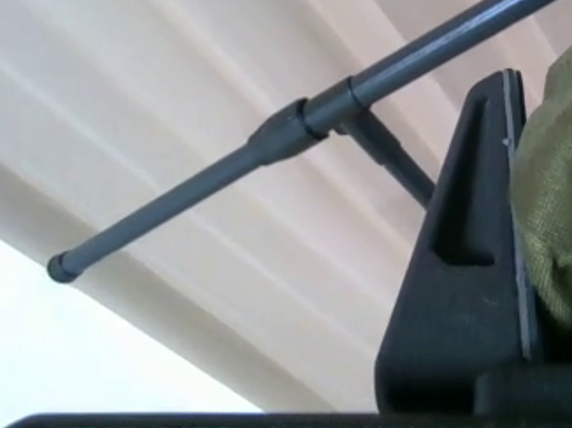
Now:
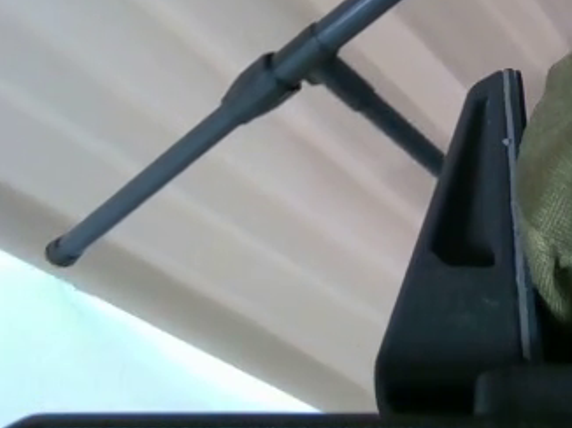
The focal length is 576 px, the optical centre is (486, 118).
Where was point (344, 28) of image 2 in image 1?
[381, 86]
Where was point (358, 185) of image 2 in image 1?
[359, 210]
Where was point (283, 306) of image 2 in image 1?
[266, 320]
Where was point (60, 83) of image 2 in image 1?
[77, 78]
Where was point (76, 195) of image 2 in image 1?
[75, 189]
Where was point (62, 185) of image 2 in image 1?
[63, 177]
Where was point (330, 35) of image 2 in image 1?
[366, 91]
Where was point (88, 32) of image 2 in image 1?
[112, 33]
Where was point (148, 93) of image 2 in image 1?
[162, 98]
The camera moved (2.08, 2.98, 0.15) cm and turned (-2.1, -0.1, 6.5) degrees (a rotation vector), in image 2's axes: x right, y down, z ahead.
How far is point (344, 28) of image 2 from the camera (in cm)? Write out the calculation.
Match in image 1: (381, 86)
Lens distortion: small
With the camera's turn undone = (381, 86) rotated by (2.1, 0.1, -6.5) degrees = (378, 77)
Shift in y = 77 - 28 = 49 px
Pixels from centre = 77 - 118 = -41 px
Depth = (focal length · move down - pixels from centre · move ahead) / shift = (576 · 2.98 - (-41) · 0.15) / 49 = (1716.48 - (-6.15)) / 49 = 1722.63 / 49 = 35.2 cm
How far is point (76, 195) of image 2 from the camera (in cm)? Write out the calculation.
Match in image 1: (75, 189)
Lens distortion: small
With the camera's turn undone = (75, 189) rotated by (2.1, 0.1, -6.5) degrees = (88, 213)
Shift in y = 213 - 195 = 18 px
Pixels from centre = 213 - 118 = 95 px
Depth = (focal length · move down - pixels from centre · move ahead) / shift = (576 · 2.98 - 95 · 0.15) / 18 = (1716.48 - 14.25) / 18 = 1702.23 / 18 = 94.6 cm
